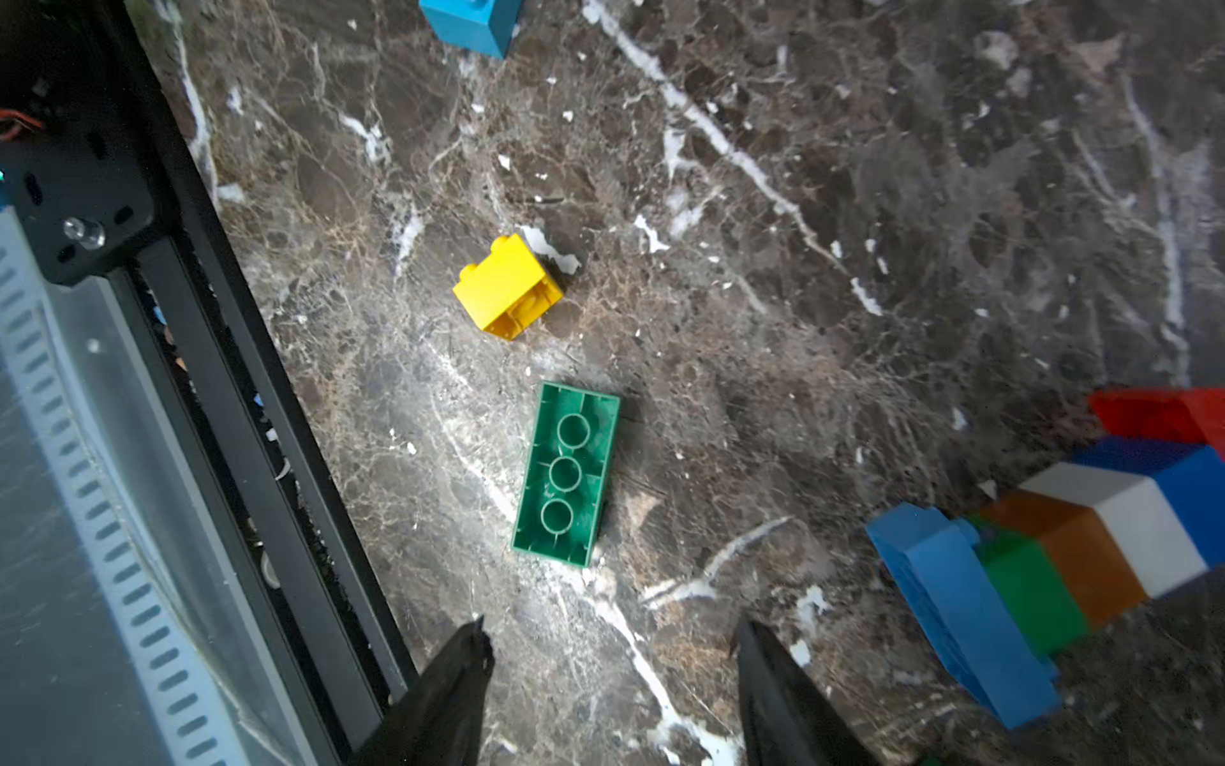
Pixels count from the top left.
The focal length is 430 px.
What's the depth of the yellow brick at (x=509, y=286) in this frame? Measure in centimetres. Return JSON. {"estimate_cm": 16.0}
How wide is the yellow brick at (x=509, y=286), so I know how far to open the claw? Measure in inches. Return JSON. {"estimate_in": 1.3}
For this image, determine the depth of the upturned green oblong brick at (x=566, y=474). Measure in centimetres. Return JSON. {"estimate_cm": 17.2}
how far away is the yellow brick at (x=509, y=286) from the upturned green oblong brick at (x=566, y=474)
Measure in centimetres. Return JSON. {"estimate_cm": 7.1}
